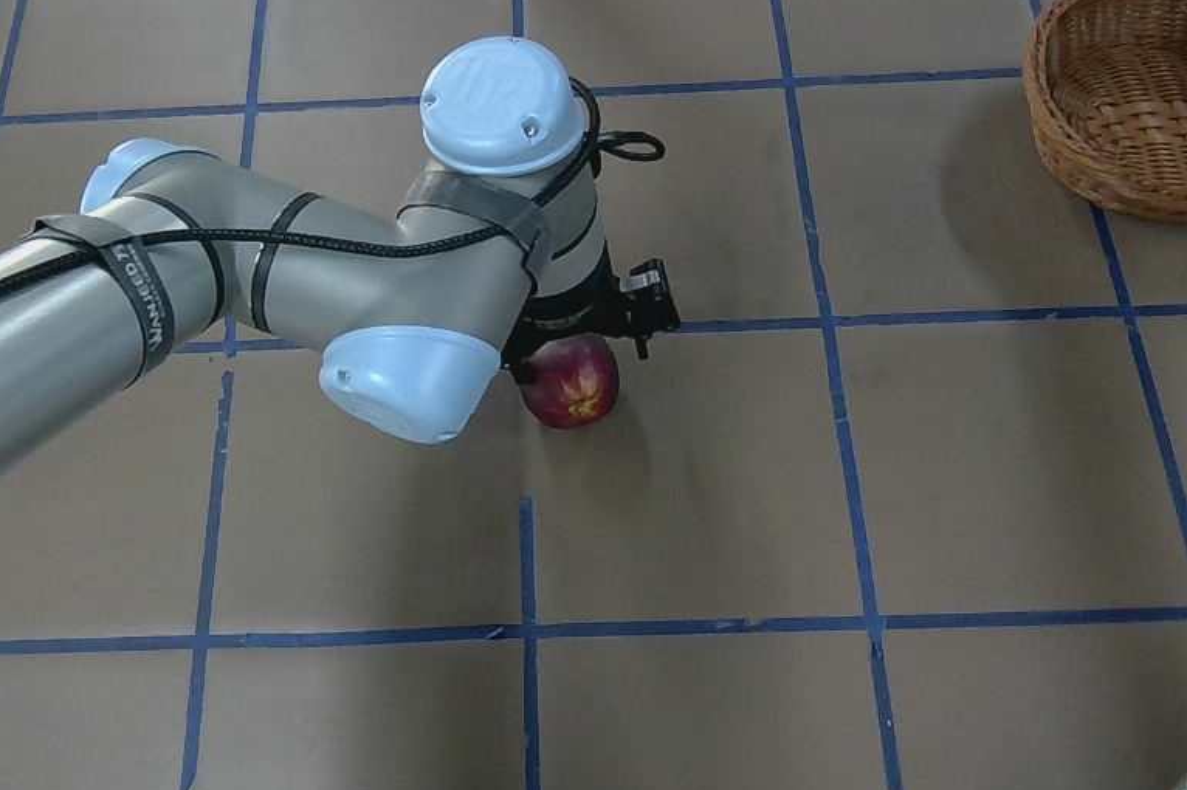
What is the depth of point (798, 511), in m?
0.811
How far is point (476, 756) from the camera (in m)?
0.751
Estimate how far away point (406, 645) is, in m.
0.785
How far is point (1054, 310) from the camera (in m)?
0.867
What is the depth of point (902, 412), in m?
0.839
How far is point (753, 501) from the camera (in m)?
0.816
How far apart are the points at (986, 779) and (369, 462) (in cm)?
48.8
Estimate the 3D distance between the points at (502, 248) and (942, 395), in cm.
48.1
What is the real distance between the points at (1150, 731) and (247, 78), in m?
0.892
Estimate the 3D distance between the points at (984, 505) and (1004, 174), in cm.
29.7
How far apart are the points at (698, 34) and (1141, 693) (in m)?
0.638
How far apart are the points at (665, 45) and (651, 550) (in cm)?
47.1
